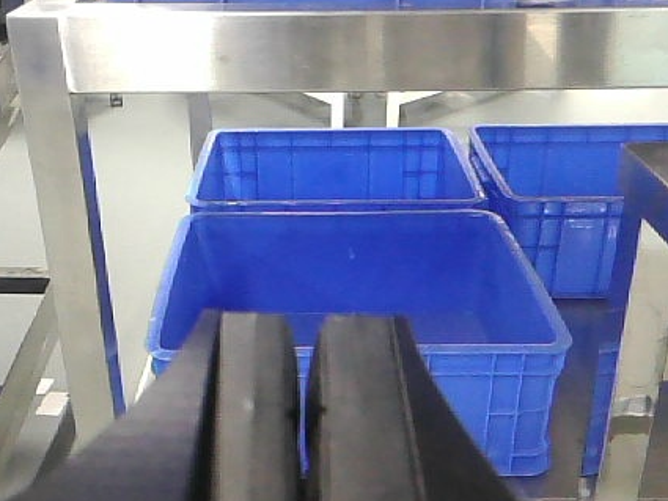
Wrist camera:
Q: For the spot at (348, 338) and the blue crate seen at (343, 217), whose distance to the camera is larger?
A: the blue crate seen at (343, 217)
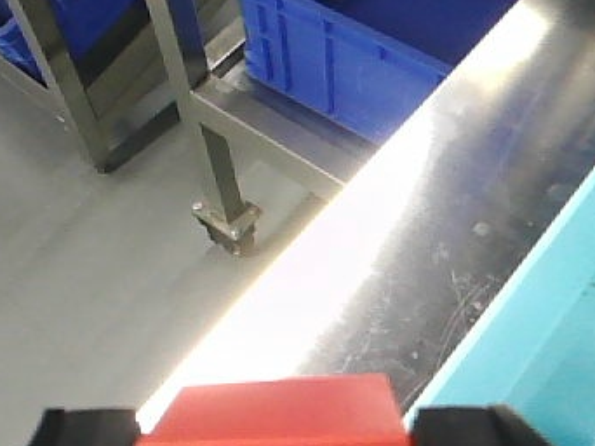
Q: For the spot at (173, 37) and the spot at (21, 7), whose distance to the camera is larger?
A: the spot at (21, 7)
